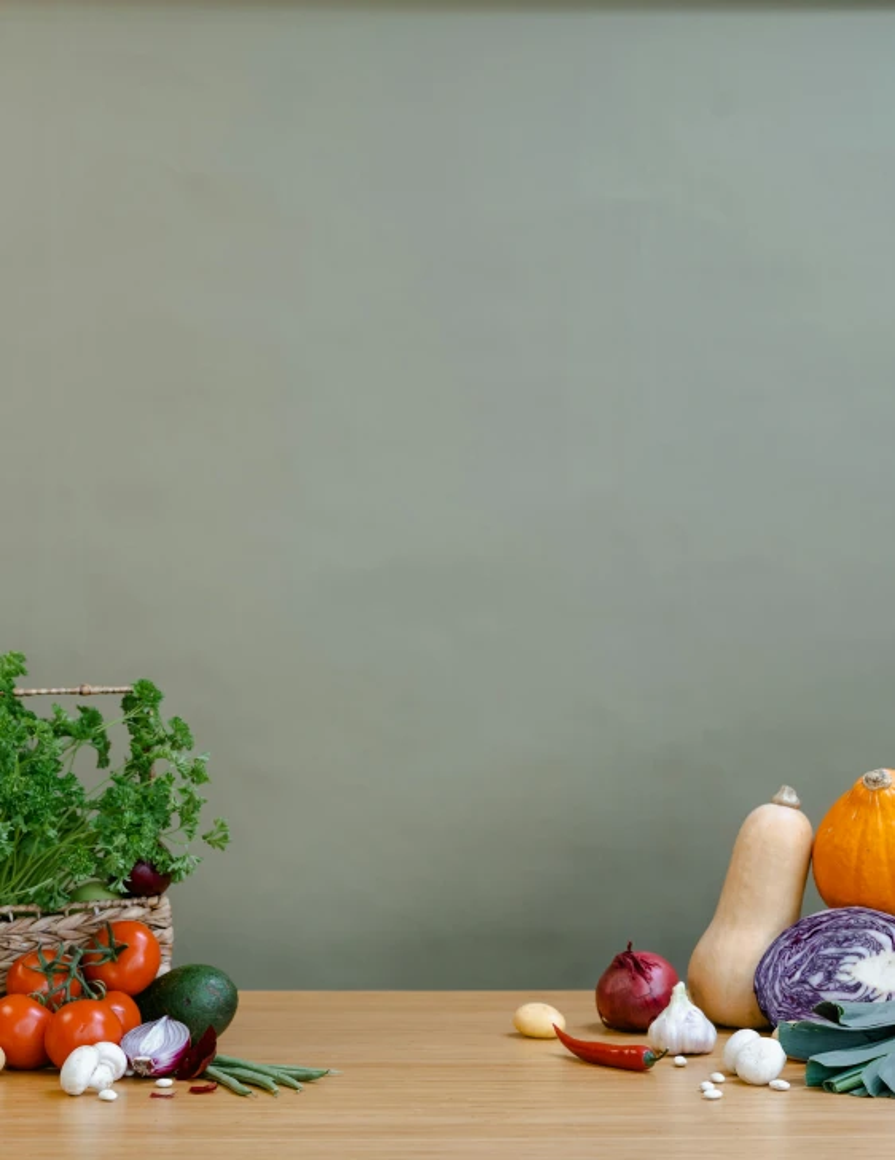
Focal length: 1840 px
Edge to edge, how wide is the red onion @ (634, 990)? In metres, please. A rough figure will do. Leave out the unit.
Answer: 0.1
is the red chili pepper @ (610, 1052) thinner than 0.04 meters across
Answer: Yes
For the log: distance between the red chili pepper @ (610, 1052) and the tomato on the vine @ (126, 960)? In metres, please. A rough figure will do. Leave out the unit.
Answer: 0.5
